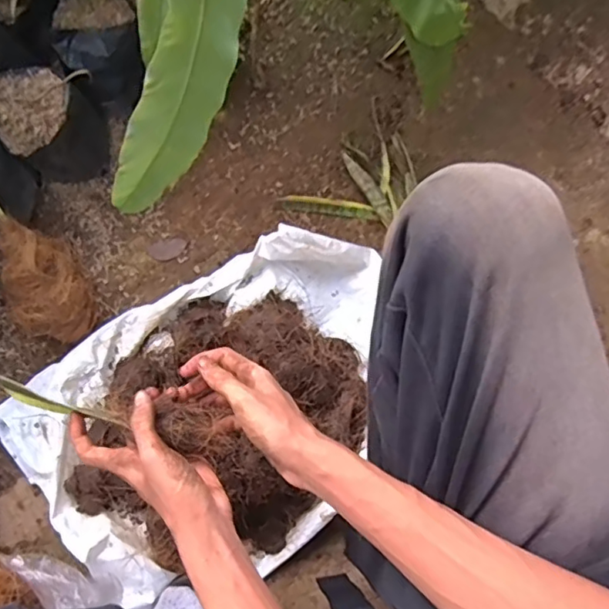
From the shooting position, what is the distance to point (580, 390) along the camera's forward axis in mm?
364

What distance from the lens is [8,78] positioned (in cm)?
64.2

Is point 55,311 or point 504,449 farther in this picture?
point 55,311

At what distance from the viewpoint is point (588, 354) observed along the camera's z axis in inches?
14.47

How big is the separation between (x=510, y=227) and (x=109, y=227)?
536 millimetres

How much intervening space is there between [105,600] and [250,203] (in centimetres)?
51.1

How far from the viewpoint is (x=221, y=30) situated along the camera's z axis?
54.2 centimetres

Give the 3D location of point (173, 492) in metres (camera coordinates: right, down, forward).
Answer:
(-0.097, 0.138, 0.393)

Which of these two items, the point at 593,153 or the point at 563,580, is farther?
the point at 593,153

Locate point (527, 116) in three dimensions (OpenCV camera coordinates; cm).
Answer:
(30.0, -25.1, 86.3)

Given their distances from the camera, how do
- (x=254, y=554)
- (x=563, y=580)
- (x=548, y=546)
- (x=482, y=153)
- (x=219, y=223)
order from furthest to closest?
(x=482, y=153), (x=219, y=223), (x=254, y=554), (x=548, y=546), (x=563, y=580)

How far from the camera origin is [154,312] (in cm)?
67.6

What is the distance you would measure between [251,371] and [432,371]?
0.157 meters

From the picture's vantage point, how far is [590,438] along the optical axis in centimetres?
36.8

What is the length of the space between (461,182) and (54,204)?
0.556 metres

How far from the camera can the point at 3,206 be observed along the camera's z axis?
639 millimetres

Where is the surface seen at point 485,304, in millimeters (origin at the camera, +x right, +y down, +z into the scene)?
(104, 2, 348)

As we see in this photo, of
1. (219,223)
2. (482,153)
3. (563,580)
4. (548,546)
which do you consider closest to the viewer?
(563,580)

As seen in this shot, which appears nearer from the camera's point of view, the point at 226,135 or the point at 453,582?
the point at 453,582

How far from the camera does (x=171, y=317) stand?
2.270 ft

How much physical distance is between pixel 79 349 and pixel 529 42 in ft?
2.493

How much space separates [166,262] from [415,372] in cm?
43.6

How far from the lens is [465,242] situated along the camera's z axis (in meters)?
0.342
